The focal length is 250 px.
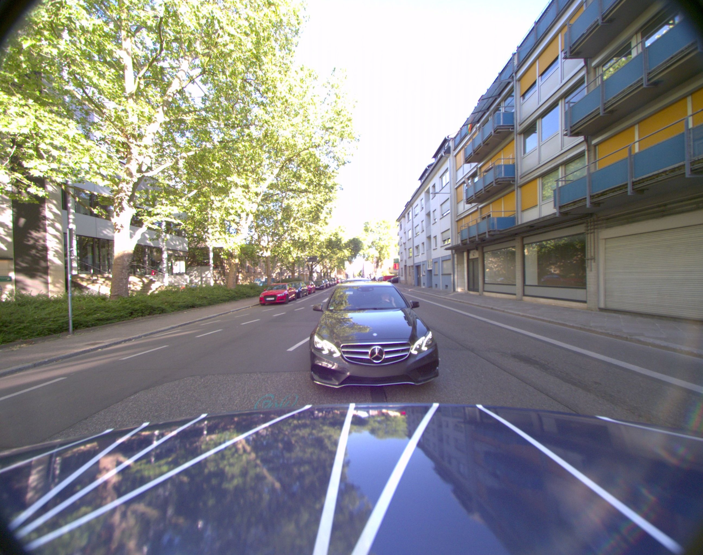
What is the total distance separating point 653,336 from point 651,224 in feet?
11.6

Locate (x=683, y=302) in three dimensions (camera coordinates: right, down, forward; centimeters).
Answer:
(883, 59, 660)

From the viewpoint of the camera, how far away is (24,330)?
259 inches

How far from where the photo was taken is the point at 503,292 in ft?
48.3

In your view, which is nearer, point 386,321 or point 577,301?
point 386,321

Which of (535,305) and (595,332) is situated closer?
(595,332)

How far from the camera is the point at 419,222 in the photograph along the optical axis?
33.3m

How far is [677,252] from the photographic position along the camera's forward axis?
22.1 ft

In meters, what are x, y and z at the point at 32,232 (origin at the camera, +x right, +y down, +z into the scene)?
(-16.69, -2.50, 12.87)

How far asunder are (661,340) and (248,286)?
24.0m

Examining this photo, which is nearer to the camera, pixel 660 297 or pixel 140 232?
pixel 660 297

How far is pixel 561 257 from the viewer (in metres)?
16.7

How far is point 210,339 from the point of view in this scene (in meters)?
7.44

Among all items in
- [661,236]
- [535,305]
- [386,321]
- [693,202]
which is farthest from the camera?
[535,305]

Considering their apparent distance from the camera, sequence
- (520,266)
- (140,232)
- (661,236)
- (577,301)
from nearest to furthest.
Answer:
1. (661,236)
2. (577,301)
3. (140,232)
4. (520,266)

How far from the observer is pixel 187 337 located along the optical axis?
26.1 ft

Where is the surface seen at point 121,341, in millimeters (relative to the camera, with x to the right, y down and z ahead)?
(-6994, 1840, 7457)

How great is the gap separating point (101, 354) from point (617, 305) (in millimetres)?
15659

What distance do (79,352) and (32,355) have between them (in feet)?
2.83

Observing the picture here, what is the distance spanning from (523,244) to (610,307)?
5063 mm

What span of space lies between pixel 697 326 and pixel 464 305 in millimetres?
8344

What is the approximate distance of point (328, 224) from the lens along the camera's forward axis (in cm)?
3276

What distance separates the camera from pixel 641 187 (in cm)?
627
